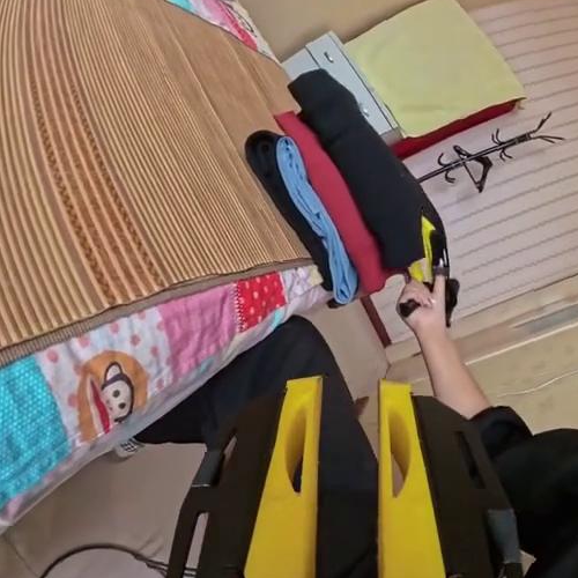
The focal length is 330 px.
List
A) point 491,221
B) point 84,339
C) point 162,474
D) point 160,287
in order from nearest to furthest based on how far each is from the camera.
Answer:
point 84,339 → point 160,287 → point 162,474 → point 491,221

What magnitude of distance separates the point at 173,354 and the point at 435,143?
246.7cm

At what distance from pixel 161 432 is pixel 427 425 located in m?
0.551

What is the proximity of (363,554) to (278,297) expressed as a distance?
35.0cm

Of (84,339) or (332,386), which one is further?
(332,386)

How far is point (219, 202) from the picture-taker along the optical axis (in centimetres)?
45.1

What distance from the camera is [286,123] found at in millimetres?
587

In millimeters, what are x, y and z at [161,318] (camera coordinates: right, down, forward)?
(-112, 21, 281)

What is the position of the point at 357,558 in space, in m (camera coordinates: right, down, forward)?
(0.061, 0.268, 0.247)

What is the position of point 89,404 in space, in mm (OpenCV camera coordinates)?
(-148, 71, 207)

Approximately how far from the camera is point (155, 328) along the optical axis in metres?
0.272

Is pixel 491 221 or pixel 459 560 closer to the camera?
pixel 459 560

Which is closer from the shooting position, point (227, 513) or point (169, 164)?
point (227, 513)

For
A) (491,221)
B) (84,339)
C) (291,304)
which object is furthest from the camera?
(491,221)

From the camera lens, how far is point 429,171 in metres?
2.252

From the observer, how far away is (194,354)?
1.044 feet

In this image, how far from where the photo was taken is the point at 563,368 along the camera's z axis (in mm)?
968

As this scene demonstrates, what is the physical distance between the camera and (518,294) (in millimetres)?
2196

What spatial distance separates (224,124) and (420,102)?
74.28 inches

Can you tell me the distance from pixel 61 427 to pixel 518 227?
107.17 inches

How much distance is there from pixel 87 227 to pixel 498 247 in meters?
2.614

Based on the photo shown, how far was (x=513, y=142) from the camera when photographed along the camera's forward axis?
1.872m

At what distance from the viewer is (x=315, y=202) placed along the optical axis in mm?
581
